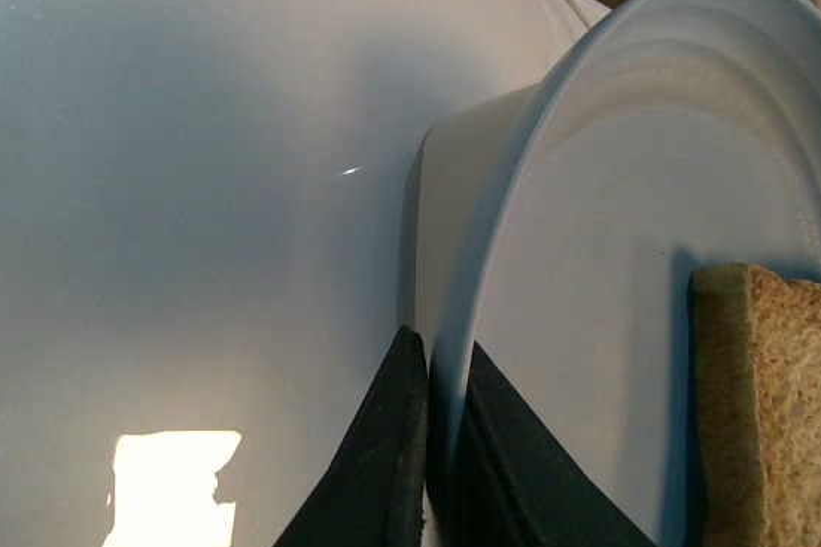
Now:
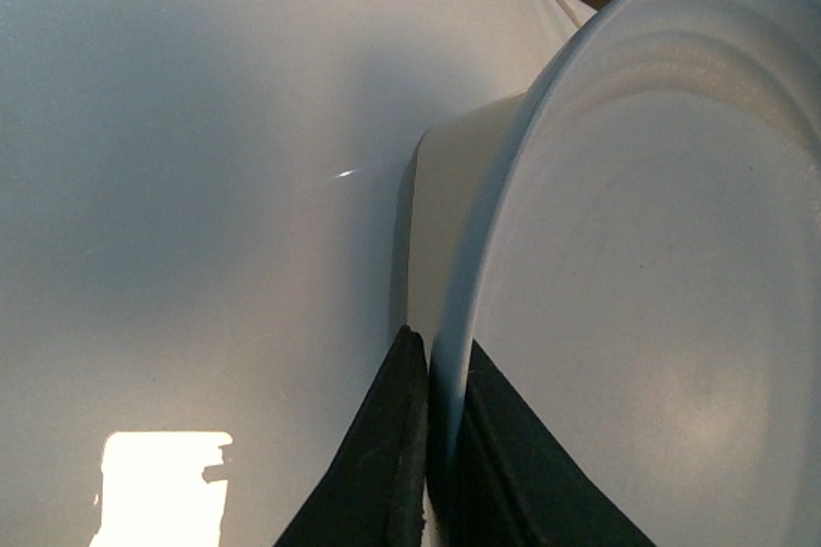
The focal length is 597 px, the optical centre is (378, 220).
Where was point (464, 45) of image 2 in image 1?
[468, 40]
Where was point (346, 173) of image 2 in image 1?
[351, 171]
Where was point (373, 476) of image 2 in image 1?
on the gripper
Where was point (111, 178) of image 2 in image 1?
[117, 179]
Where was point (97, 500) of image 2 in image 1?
[110, 499]
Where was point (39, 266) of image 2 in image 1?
[48, 268]
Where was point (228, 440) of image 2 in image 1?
[239, 440]
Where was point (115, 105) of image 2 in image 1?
[120, 106]
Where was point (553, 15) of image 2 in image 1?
[557, 8]
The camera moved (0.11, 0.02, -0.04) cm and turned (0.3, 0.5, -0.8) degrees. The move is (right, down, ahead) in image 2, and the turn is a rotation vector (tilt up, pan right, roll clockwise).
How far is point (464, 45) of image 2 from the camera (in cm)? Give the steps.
Match in image 1: (468, 40)
Lens distortion: small
Without the rotation = (468, 40) rotated by (-0.3, -0.5, 0.8) degrees = (465, 45)
Disparity in x = 465 - 464 = 1 px, too small to triangulate
Depth: about 52.6 cm
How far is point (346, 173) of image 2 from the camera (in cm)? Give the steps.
Match in image 1: (351, 171)
Lens distortion: small
Without the rotation = (351, 171) rotated by (-0.3, -0.5, 0.8) degrees = (346, 174)
Disparity in y = 174 - 173 = 1 px, too small to triangulate
Depth: about 43.2 cm
